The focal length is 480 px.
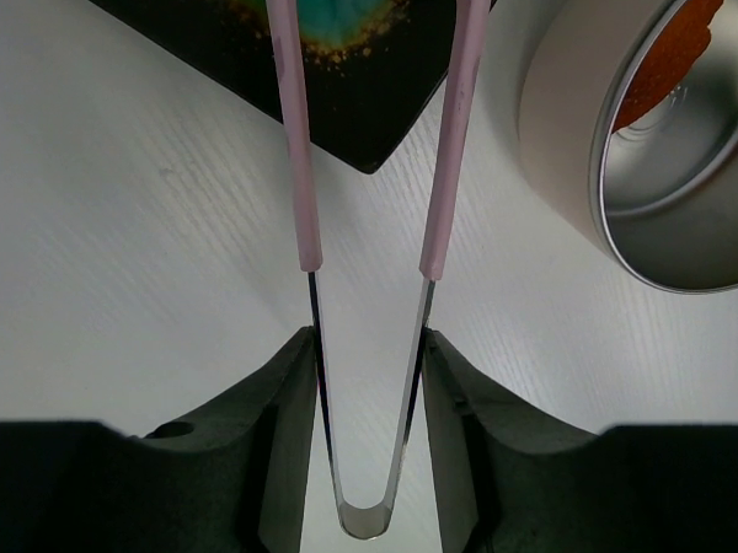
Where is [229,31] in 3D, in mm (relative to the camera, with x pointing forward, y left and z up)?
(143, 42, 73)

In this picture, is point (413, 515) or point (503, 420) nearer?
point (503, 420)

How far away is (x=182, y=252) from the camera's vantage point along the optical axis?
199 mm

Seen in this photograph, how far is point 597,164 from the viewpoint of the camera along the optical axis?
14.1 centimetres

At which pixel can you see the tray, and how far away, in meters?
(354,113), 0.159 meters

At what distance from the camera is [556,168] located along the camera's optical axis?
6.59 inches

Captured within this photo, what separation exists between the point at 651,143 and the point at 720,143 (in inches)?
1.24

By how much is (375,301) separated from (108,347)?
122 millimetres

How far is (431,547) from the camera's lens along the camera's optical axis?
339 millimetres

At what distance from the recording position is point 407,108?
15.8 cm

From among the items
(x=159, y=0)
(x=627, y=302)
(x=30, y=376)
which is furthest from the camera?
(x=627, y=302)

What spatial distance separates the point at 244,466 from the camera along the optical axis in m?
0.060

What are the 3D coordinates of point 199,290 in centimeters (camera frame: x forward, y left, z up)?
(20.9, 7.3, -0.6)

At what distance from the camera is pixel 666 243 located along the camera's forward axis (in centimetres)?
20.0

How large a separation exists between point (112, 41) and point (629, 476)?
18.6 centimetres

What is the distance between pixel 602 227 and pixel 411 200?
0.257ft

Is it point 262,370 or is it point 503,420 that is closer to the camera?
point 503,420

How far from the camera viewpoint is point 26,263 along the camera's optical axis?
19.1 cm
